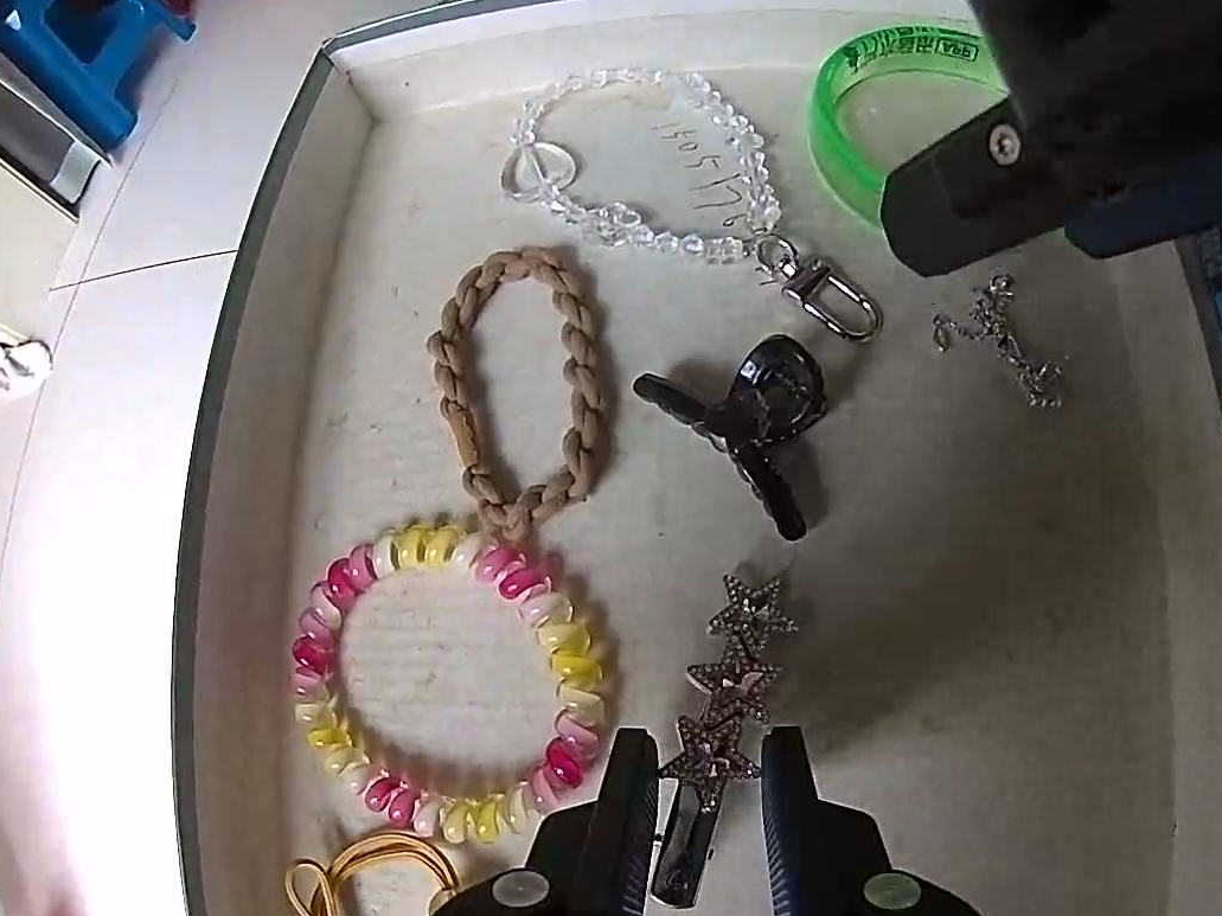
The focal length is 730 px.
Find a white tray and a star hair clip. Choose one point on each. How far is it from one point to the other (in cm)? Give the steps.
White tray: at (1016, 665), depth ≈ 13.7 cm
Star hair clip: at (734, 686), depth ≈ 13.8 cm
Gap in the image plane ≈ 5.7 cm
Depth gap = 13.8 - 13.7 = 0.1 cm
Distance = √(gap in the image plane² + depth gap²) = √(5.7² + 0.1²) = 5.7 cm
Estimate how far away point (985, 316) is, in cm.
14.9
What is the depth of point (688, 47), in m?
0.16
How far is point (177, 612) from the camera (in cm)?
11.9
